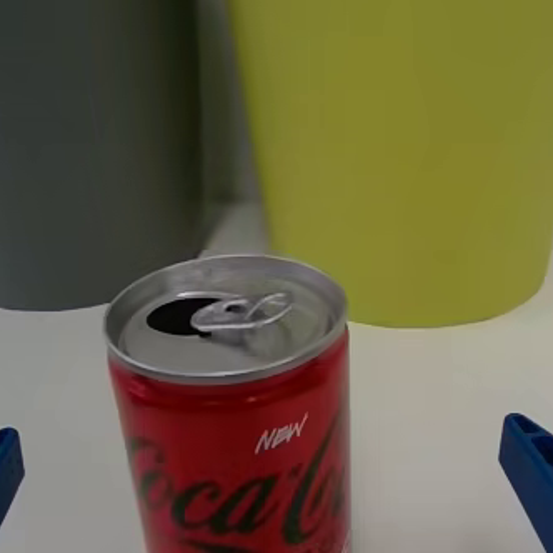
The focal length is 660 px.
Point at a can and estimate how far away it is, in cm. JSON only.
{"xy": [234, 485], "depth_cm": 12.4}
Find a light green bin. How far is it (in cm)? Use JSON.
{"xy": [432, 52], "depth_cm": 25.9}
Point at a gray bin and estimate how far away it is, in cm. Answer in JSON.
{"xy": [50, 52], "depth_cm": 30.5}
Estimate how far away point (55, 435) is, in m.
0.265
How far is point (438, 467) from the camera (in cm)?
23.5
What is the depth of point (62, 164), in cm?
33.2
